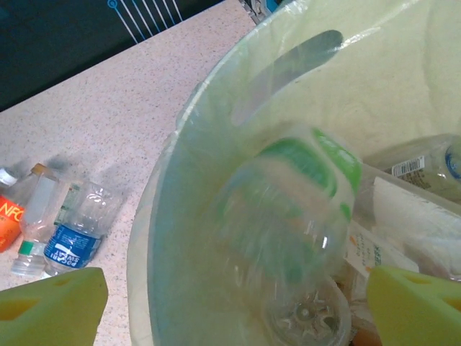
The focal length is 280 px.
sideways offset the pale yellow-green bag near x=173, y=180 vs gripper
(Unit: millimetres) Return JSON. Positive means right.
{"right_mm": -29}
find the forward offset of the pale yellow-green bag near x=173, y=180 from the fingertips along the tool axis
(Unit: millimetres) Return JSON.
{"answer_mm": 48}
